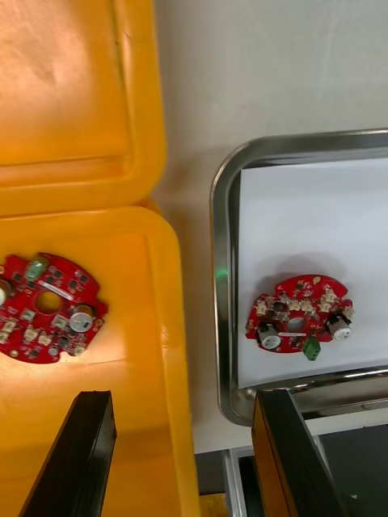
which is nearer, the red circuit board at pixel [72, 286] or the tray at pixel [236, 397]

The red circuit board is the nearer one.

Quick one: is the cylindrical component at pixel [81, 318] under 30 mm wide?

Yes

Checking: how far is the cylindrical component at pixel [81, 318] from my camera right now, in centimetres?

Roughly 23.6 cm.

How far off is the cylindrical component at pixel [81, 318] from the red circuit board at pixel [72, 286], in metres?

That's roughly 0.027 m.

